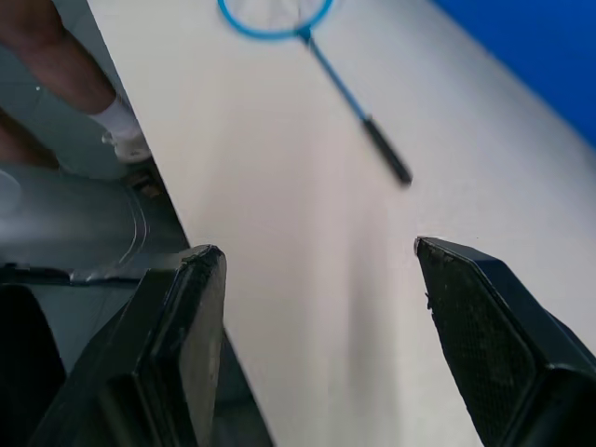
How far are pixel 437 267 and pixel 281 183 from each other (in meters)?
0.125

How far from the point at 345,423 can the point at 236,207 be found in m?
0.118

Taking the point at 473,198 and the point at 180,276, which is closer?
the point at 180,276

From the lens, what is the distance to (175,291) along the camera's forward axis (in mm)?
66

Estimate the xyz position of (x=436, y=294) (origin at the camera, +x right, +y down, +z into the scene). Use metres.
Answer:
(0.035, 0.019, 0.091)

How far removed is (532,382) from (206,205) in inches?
6.93

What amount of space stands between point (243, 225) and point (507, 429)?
15.1 centimetres

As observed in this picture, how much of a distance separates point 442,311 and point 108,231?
340 millimetres

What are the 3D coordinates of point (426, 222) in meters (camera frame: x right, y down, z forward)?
(0.063, 0.001, 0.179)

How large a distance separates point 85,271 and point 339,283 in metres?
0.279

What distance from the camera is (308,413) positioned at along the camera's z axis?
153mm

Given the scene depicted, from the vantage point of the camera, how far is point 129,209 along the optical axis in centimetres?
37.3

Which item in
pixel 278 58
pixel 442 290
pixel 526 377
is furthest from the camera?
pixel 278 58

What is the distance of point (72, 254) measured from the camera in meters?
0.325

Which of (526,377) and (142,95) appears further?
(142,95)

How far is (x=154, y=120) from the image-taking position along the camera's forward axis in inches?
9.30

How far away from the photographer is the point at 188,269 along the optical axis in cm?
7.3

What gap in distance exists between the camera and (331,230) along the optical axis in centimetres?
18.6

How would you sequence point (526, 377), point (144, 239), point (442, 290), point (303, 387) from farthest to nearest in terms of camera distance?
point (144, 239) → point (303, 387) → point (442, 290) → point (526, 377)

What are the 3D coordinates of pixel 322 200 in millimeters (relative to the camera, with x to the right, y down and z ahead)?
(13, -10, 194)

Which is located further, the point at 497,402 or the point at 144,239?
the point at 144,239

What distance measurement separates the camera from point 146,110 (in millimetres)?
241

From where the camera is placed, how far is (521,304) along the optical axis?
2.48 inches
